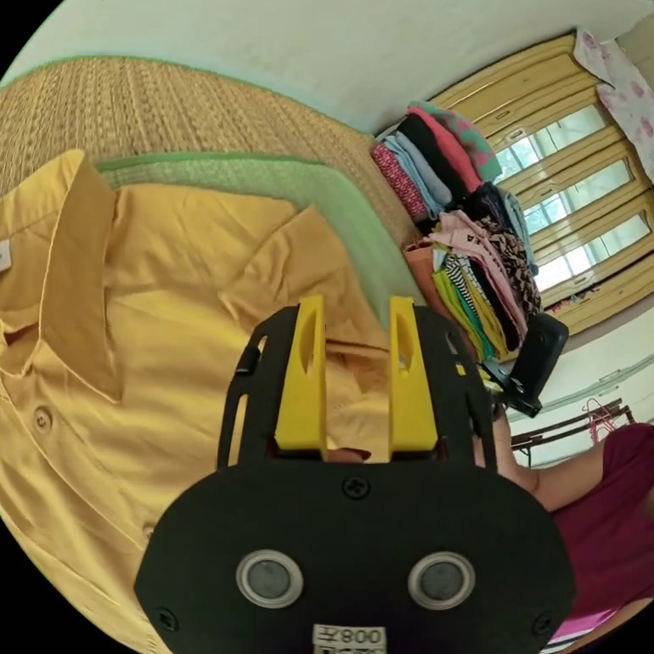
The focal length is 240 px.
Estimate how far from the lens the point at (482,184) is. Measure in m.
Approximately 0.680 m
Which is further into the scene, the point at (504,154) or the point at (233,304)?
The point at (504,154)
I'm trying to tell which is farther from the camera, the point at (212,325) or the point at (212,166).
The point at (212,166)
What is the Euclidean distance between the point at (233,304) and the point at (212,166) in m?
Approximately 0.187 m
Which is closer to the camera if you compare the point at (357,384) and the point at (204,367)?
The point at (204,367)
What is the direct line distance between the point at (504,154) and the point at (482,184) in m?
Approximately 0.501 m
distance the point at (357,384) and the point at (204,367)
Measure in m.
Approximately 0.172 m
